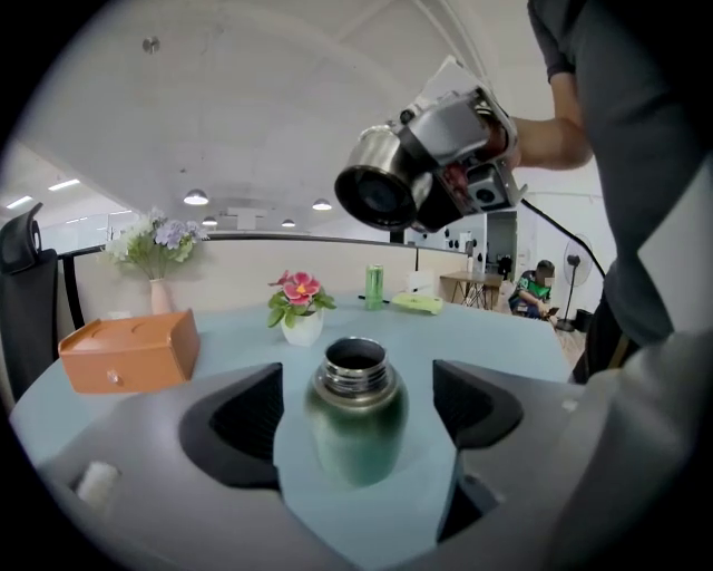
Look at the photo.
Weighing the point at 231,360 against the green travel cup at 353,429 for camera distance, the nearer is the green travel cup at 353,429.
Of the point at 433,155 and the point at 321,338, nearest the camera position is the point at 433,155.
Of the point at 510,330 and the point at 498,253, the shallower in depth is the point at 510,330.
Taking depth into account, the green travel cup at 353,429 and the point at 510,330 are 49.9 cm apart.
